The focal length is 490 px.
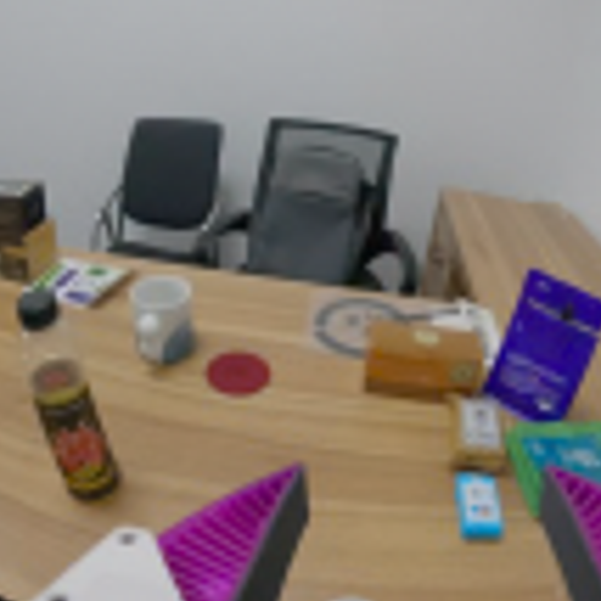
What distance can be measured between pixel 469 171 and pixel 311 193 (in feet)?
2.401

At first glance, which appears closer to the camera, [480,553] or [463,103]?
[480,553]

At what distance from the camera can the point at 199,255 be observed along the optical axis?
4.711 ft

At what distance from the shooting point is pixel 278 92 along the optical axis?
5.696 feet

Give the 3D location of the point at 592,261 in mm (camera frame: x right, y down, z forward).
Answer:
(756, -104, 1119)

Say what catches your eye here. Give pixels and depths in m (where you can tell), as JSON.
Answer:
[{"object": "white cup-like vessel", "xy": [165, 322], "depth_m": 0.634}, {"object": "plate", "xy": [345, 322], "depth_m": 0.794}, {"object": "small blue packet", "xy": [480, 508], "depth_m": 0.459}, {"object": "purple box", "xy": [553, 351], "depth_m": 0.573}, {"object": "light wooden table", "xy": [306, 452]}, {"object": "bottle", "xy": [70, 435], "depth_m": 0.415}]

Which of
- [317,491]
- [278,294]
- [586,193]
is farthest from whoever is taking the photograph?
[586,193]

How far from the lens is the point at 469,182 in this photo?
1793 millimetres

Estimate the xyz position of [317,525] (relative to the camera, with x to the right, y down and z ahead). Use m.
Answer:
(0.006, 0.228, 0.467)

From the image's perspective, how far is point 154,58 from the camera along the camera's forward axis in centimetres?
172.5

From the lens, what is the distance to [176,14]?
5.347 feet

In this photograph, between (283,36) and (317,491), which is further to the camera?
(283,36)

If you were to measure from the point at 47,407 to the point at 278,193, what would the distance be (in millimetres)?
1125

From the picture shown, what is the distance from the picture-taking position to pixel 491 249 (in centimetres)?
111.0

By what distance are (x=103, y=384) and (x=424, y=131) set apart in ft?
4.976

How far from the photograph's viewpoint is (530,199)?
70.11 inches

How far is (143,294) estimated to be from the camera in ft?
2.264

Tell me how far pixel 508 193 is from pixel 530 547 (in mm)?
1633
